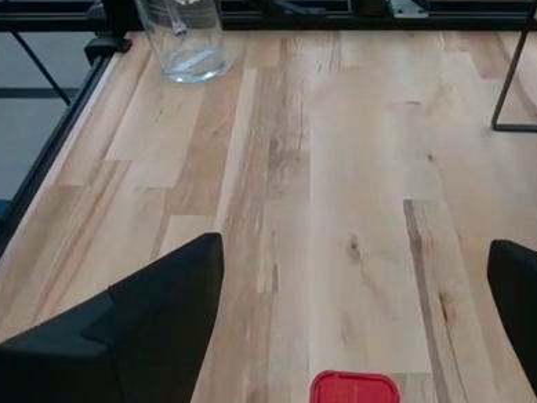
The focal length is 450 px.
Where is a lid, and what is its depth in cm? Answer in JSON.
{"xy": [352, 398], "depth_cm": 23.8}
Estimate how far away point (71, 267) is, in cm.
38.7
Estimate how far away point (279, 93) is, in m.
0.558
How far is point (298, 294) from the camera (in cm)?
37.0
